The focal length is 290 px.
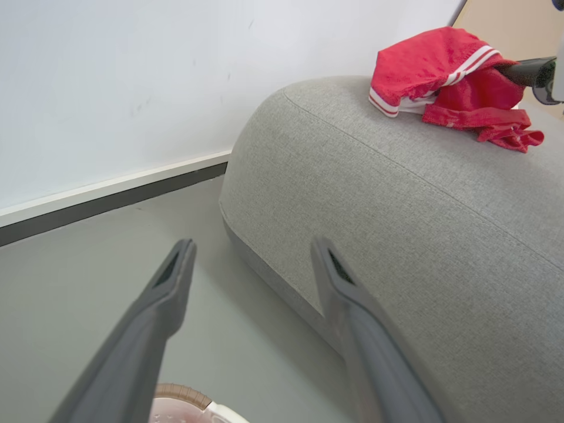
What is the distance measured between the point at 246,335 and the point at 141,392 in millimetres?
429

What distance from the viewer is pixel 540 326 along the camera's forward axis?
264 mm

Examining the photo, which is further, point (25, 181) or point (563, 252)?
point (25, 181)

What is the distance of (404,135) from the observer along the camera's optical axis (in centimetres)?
34.3

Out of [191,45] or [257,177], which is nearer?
[257,177]

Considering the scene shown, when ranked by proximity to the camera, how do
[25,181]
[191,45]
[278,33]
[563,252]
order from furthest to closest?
[278,33] > [191,45] > [25,181] > [563,252]

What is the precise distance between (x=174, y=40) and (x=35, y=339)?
1.620ft

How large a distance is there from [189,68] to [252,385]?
53.6 cm

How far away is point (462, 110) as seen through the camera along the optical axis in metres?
0.355

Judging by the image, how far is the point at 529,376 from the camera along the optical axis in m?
0.270

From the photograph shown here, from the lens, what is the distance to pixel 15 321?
0.339 meters

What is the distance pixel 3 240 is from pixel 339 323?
571 mm

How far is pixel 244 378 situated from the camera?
0.402 m

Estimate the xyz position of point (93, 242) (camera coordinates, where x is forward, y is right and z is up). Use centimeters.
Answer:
(47.9, -34.1, -5.5)

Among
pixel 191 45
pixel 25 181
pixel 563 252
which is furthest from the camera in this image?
pixel 191 45

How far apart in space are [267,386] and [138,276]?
0.897 ft

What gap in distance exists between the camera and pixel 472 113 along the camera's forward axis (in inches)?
13.50

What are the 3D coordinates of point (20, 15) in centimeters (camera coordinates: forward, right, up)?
(28.7, -29.7, 22.6)

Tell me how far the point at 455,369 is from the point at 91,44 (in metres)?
0.592

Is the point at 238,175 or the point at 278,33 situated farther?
the point at 278,33

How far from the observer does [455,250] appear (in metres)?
0.291

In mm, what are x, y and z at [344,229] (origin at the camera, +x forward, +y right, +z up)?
(341, 71, -21)

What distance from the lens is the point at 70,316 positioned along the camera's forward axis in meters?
0.373
